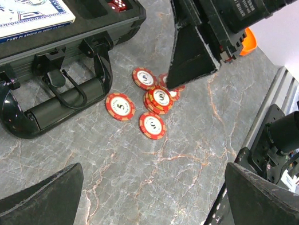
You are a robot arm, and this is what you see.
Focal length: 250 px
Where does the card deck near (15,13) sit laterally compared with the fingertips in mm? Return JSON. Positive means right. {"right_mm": -123}
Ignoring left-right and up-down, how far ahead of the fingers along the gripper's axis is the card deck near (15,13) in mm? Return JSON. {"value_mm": 146}
